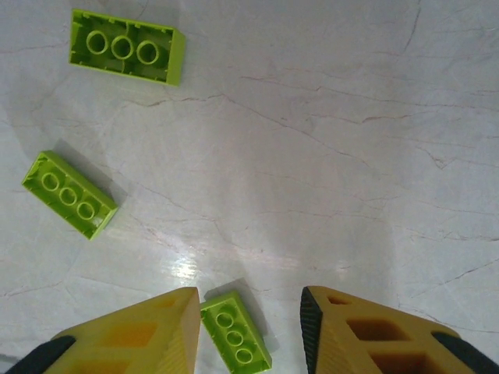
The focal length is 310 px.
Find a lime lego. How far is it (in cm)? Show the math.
Position in the image: (235, 331)
Opposite edges: (216, 347), (255, 325)
Size in pixels = sqrt((255 - 216)**2 + (347 - 325)**2) = 45 px
Actual size ~ 3.4 cm
Distance = focal length * actual size / size in pixels = 310 * 3.4 / 45 = 23.4 cm
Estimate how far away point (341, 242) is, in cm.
21.0
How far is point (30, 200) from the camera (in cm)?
23.5
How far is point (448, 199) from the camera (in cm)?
19.5
